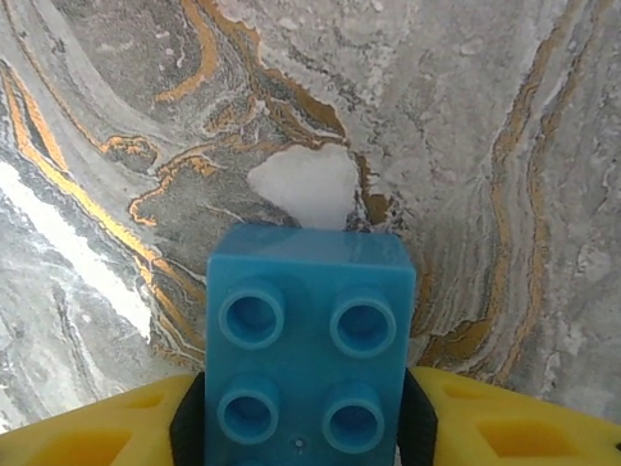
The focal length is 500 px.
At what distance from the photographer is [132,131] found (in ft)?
0.294

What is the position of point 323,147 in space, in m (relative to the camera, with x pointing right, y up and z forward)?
(0.002, 0.015, 0.089)

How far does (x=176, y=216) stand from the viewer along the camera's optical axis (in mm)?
94

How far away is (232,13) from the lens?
84mm

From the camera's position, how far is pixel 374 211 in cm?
9.2

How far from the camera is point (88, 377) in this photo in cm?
10.3

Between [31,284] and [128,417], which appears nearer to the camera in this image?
[128,417]

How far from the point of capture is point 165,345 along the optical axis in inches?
3.96

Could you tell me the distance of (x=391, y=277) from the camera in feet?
0.239

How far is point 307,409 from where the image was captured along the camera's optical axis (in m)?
0.077

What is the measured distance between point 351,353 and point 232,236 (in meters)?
0.028

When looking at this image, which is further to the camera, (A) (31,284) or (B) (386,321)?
(A) (31,284)

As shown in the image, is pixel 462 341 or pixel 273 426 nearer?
pixel 273 426

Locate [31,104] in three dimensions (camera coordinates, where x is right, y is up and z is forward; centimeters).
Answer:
(-5.1, 2.4, 8.9)

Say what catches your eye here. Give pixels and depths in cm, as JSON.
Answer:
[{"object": "light blue lego brick", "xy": [309, 370], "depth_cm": 7.5}]

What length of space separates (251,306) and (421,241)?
3.6 cm

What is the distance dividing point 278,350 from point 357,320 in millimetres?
12

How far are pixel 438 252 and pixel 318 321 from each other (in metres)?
0.032
